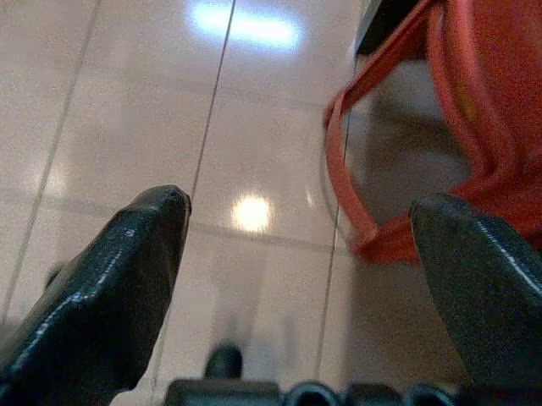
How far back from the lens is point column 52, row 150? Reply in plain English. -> By my estimate, point column 52, row 150 is 68.9 centimeters from the camera.
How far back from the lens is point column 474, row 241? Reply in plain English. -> By my estimate, point column 474, row 241 is 7.3 centimeters from the camera.
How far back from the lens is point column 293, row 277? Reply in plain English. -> By my estimate, point column 293, row 277 is 66.9 centimeters from the camera.
